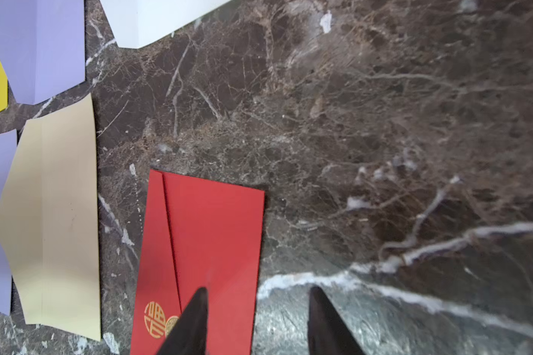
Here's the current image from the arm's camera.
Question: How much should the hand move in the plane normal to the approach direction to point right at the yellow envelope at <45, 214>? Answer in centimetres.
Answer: left by 24.4cm and down by 9.7cm

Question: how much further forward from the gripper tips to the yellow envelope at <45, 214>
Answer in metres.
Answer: roughly 0.169m

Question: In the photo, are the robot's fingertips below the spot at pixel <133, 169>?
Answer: yes

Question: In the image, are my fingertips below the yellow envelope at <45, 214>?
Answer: yes

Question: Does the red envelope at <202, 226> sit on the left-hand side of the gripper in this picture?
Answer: yes

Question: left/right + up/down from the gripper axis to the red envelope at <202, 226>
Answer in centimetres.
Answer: left by 4.1cm and down by 3.9cm

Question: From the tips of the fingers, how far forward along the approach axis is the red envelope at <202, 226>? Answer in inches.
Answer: roughly 3.3in

